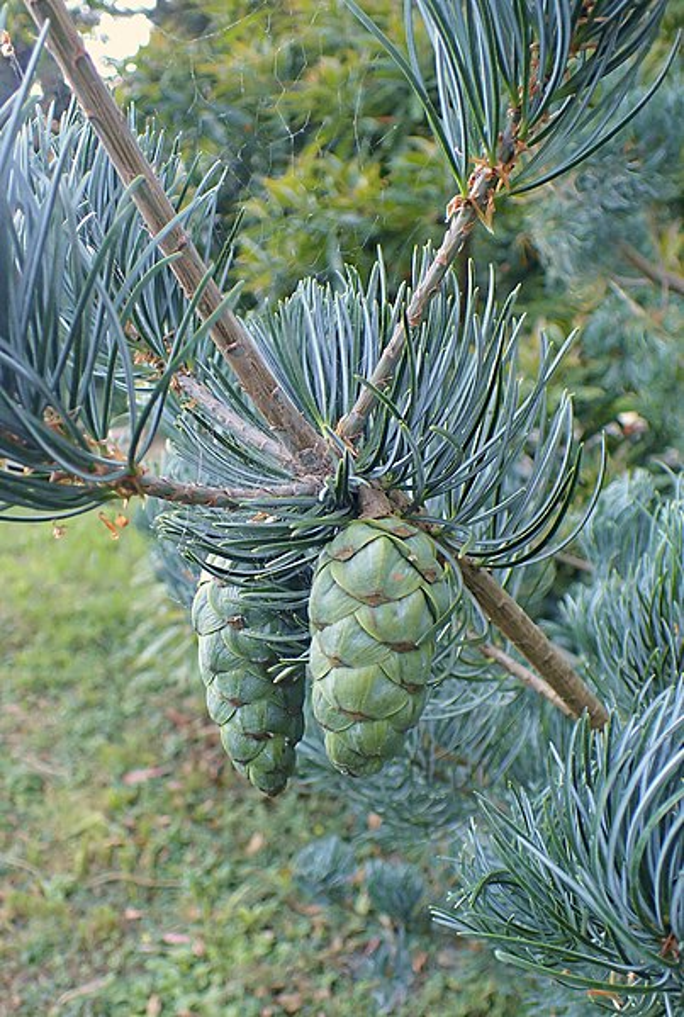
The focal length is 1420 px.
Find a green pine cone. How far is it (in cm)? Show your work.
Position in the image: (374, 639)
Opposite edges: (357, 775), (387, 516)
Apparent size = √((387 - 357)² + (775 - 516)²) = 261 px
Physical size ≈ 6.4 cm
Depth = focal length · physical size / apparent size = 1420 · 6.4 / 261 = 34.8 cm
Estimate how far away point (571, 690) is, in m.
0.458
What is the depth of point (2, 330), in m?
0.319
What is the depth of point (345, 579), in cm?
35.0
